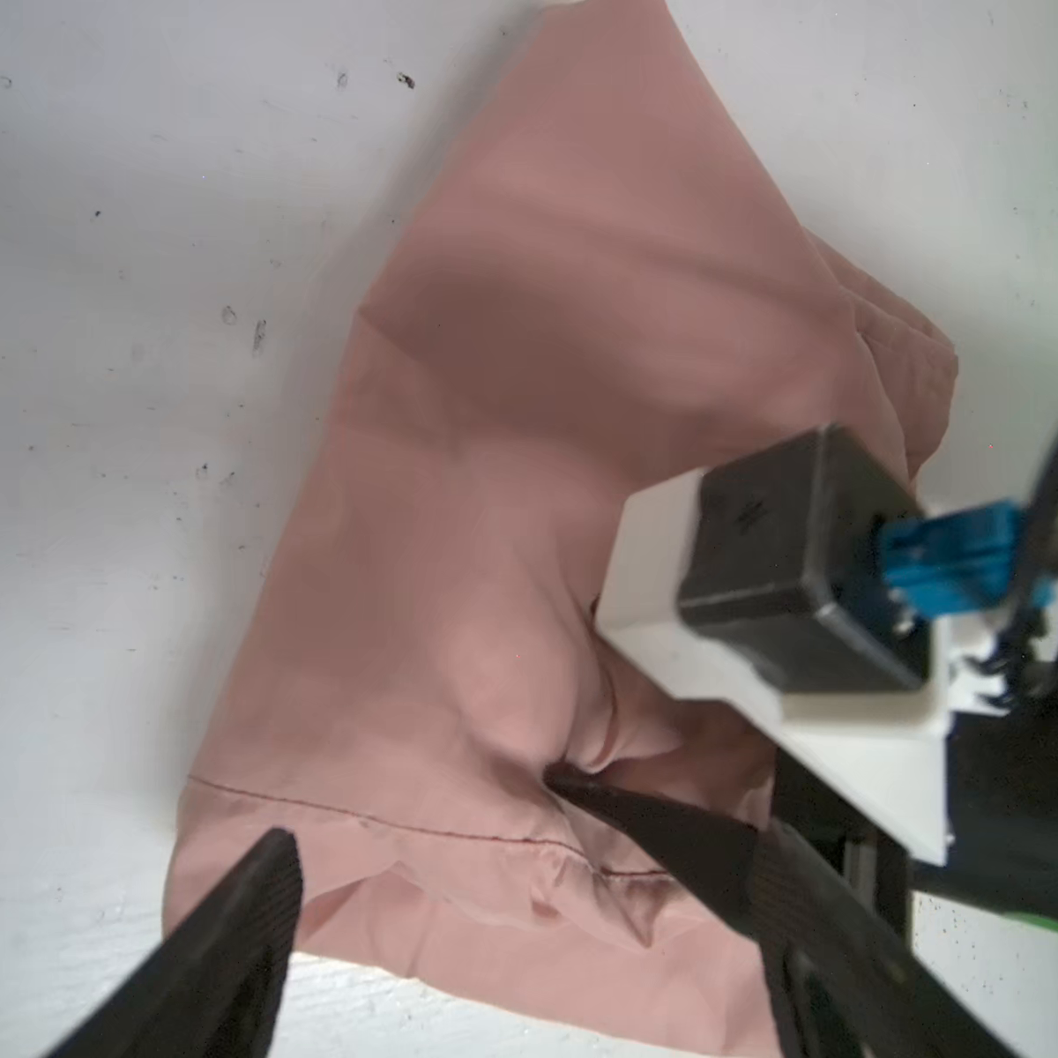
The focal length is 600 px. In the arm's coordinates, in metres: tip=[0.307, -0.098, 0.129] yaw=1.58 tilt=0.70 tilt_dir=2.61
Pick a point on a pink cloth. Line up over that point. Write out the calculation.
Pink cloth: at (653, 248)
Spot straight below the gripper: (405, 745)
Error right in the picture ~ 0.087 m
Error up in the picture ~ 0.155 m
Picture right, in the arm's axes = (cos(yaw), sin(yaw)) = (cos(1.58), sin(1.58)) = (-0.009, 1.000)
Picture up, in the arm's axes = (-sin(yaw), cos(yaw)) = (-1.000, -0.009)
Move = error right * picture right + error up * picture up = 0.087 * (-0.009, 1.000) + 0.155 * (-1.000, -0.009) = (-0.156, 0.086) m
Goal = tip + move = (0.307, -0.098) + (-0.156, 0.086) = (0.151, -0.012) m
Length of the move = sqrt((-0.156)**2 + 0.086**2) = 0.178 m
Lined up before moving (within 0.02 m)? 0.178 >= 0.02, so no
